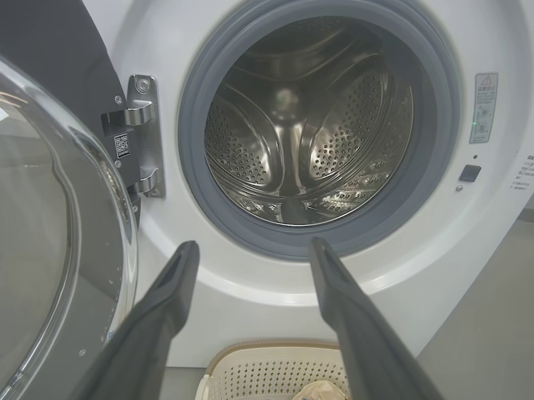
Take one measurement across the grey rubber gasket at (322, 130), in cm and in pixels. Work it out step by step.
Actual size ≈ 32.2 cm
Edges: (178, 130), (457, 130)
Apparent size = 457 - 178 = 279 px
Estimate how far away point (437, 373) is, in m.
0.578
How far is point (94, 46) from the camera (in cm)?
20.4
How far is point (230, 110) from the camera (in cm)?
62.2
